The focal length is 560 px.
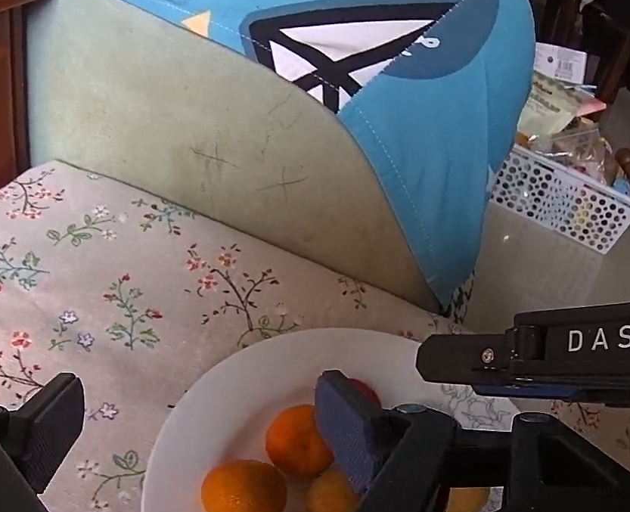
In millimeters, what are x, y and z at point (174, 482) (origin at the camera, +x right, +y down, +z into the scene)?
(-56, 96, 220)

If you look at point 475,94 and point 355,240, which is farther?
point 355,240

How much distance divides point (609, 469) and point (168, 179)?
333 millimetres

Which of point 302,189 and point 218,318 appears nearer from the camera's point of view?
point 218,318

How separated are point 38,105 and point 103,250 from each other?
13.7cm

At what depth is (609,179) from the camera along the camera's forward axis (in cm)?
110.2

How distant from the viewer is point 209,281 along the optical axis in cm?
32.8

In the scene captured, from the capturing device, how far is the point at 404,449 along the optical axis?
9.1 centimetres

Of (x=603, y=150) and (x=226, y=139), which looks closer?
(x=226, y=139)

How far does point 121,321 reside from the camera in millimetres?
292

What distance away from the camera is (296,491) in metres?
0.24

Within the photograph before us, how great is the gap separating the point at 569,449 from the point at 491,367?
10.3 centimetres

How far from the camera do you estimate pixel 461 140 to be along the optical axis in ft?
0.95

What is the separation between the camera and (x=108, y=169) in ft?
1.24

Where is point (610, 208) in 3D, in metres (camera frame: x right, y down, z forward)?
(0.648, -0.097, 1.104)

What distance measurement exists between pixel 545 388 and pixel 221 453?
146mm

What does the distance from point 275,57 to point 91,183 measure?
0.16 meters

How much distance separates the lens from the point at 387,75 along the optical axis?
0.28m

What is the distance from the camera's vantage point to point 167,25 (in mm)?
307

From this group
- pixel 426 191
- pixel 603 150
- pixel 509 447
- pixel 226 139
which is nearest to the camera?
pixel 509 447

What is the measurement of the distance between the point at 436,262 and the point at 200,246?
145 mm

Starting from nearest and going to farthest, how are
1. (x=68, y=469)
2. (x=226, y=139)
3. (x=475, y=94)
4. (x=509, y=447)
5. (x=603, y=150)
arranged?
(x=509, y=447), (x=68, y=469), (x=475, y=94), (x=226, y=139), (x=603, y=150)

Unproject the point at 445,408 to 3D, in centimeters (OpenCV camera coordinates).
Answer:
(7.2, 8.0, 29.0)
